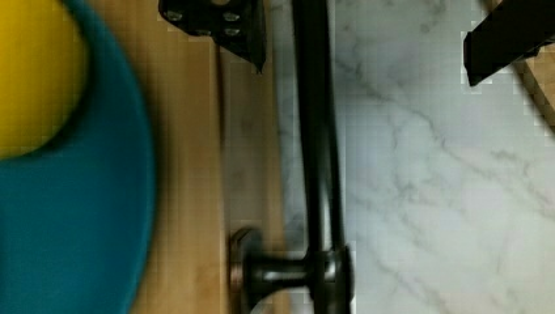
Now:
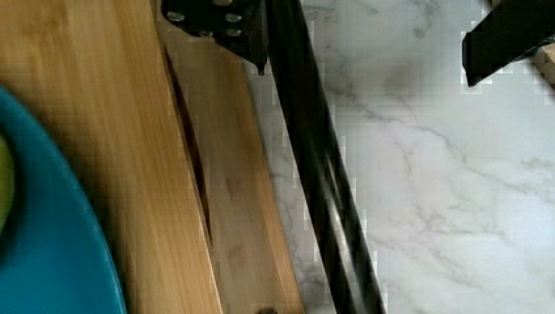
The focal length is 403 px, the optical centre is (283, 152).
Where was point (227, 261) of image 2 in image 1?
[230, 178]
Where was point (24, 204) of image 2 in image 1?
[86, 101]
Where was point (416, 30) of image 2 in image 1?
[423, 26]
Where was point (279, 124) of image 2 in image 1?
[292, 89]
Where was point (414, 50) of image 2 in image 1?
[418, 43]
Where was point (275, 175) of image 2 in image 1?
[282, 133]
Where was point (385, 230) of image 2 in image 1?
[365, 192]
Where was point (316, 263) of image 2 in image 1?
[301, 212]
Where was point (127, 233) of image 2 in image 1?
[160, 136]
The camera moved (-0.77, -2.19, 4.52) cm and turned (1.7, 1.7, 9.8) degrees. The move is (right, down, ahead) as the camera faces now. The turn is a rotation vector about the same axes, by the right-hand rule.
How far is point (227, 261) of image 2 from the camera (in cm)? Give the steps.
Match in image 1: (230, 178)
Lens distortion: small
Corrected for the turn = (230, 178) rotated by (-1.7, -1.7, -9.8) degrees = (224, 200)
Shift in y = 200 - 261 = -61 px
Pixels from centre = 200 - 152 = 48 px
Depth = (focal length · move down - pixels from centre · move ahead) / shift = (403 · (-2.19) - 48 · 4.52) / (-61) = (-882.57 - 216.96) / (-61) = -1099.53 / (-61) = 18.0 cm
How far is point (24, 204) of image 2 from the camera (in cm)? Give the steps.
Match in image 1: (86, 101)
Lens distortion: small
Corrected for the turn = (86, 101) rotated by (-1.7, -1.7, -9.8) degrees = (67, 148)
Shift in y = 148 - 204 = -56 px
Pixels from centre = 148 - 152 = -4 px
Depth = (focal length · move down - pixels from centre · move ahead) / shift = (403 · (-2.19) - (-4) · 4.52) / (-56) = (-882.57 - (-18.08)) / (-56) = -864.49 / (-56) = 15.4 cm
